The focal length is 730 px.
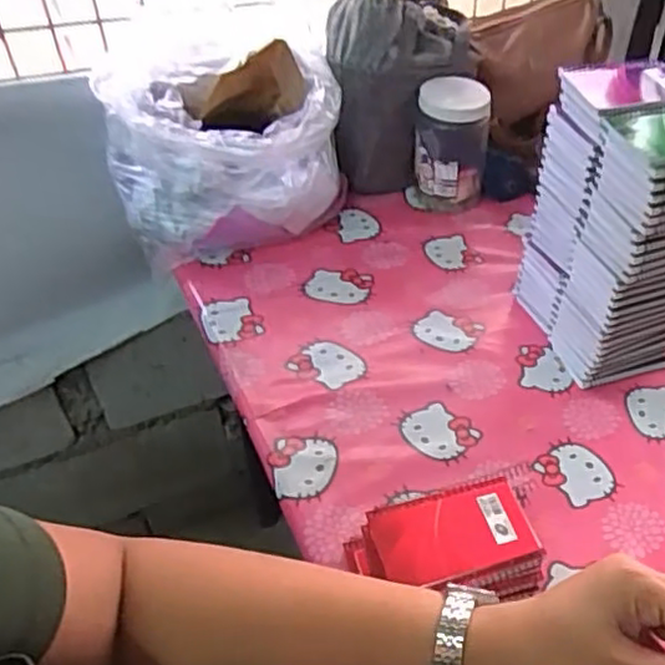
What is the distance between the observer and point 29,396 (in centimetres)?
118.3

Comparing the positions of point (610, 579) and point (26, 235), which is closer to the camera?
point (610, 579)

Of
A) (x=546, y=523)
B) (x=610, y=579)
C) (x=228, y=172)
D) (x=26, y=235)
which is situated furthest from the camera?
(x=26, y=235)

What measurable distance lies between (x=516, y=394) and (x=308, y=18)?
61.0cm

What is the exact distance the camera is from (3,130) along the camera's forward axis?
1.023m

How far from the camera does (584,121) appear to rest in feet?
2.445

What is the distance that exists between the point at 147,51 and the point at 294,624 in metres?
0.863

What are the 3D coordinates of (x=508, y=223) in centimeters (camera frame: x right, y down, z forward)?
(26.3, -15.2, 106.7)

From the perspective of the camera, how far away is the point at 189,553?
16.33 inches

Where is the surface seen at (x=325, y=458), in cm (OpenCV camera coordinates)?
(-0.2, 13.5, 75.8)

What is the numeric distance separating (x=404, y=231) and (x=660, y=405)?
442 mm

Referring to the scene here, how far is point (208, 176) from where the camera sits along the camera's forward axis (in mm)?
1000

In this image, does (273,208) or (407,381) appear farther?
(273,208)

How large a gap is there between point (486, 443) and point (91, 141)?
64.0 cm

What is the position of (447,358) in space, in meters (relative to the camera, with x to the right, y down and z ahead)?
(0.143, 0.034, 0.871)

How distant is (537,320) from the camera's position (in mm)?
896

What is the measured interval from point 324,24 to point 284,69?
0.361 feet

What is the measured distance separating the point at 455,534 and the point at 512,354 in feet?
1.081

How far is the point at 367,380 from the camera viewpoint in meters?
0.849

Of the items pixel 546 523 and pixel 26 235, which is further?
pixel 26 235

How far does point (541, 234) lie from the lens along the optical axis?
862 millimetres

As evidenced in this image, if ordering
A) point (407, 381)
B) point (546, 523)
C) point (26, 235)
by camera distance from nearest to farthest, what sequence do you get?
point (546, 523) → point (407, 381) → point (26, 235)

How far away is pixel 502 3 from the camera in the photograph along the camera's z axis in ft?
4.060
